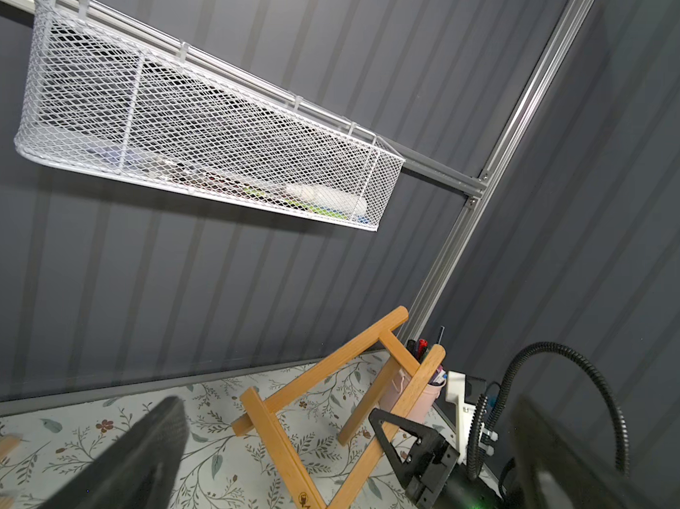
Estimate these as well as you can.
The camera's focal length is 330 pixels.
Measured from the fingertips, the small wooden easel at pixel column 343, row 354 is 36 cm away.
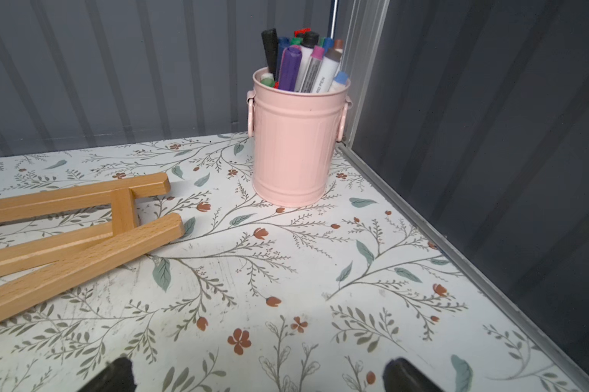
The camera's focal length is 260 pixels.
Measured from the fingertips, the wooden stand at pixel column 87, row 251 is 18 cm away.
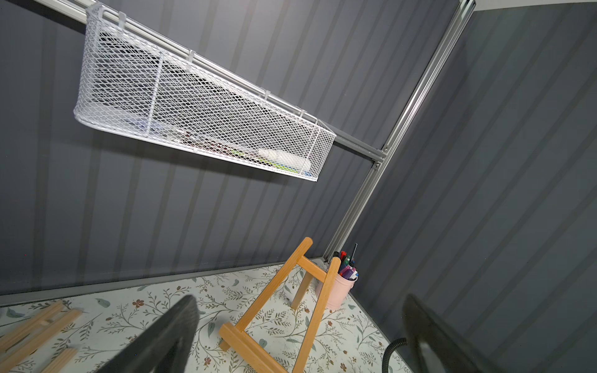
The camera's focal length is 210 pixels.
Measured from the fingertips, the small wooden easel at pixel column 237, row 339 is 39 cm away.
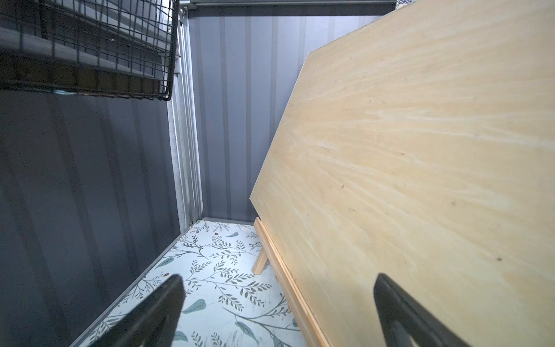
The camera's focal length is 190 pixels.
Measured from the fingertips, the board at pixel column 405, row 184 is 11 cm away.
